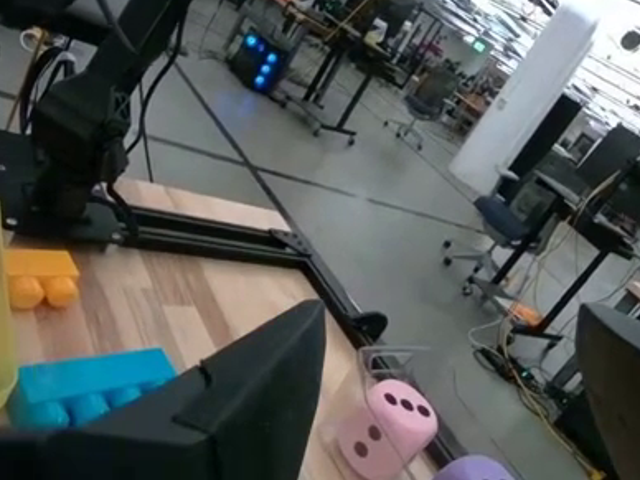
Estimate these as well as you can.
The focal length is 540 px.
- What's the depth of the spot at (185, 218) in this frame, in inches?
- I'd say 32.2 in.
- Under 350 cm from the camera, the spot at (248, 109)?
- No.
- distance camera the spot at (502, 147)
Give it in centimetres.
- Looks like 457.3 cm.
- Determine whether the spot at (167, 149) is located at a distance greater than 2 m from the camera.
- Yes.
